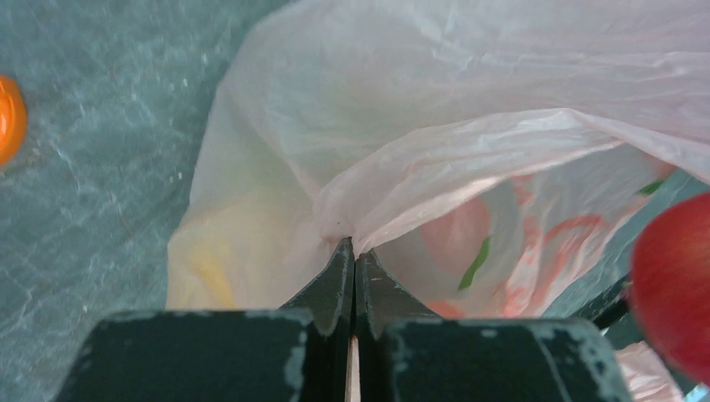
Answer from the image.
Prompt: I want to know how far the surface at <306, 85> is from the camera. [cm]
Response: It's 30.9cm away.

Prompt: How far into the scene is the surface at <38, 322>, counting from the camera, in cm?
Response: 26.6cm.

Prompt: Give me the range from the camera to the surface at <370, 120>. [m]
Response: Estimated at 0.306m.

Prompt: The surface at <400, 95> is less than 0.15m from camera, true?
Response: no

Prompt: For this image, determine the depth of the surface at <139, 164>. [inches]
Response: Close to 11.3in.

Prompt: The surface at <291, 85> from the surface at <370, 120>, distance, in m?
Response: Straight line: 0.073m.

